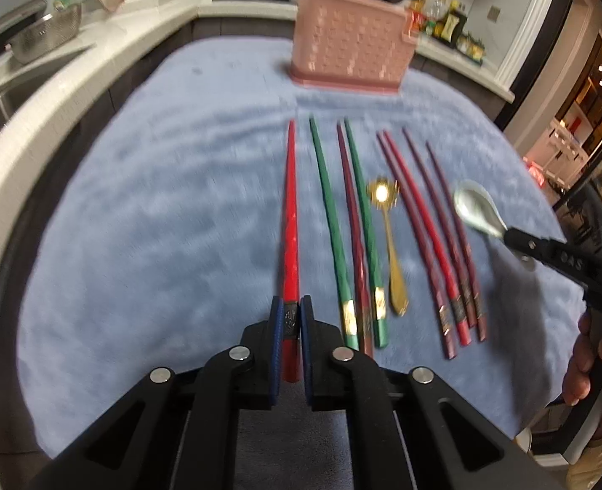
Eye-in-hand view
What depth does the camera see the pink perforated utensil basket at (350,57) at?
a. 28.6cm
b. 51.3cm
a.
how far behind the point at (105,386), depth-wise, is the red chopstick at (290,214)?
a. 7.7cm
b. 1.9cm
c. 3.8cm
a.
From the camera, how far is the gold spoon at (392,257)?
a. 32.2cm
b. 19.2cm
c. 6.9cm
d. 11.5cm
b.
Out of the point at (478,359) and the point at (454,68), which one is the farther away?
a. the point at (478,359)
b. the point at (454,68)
b.
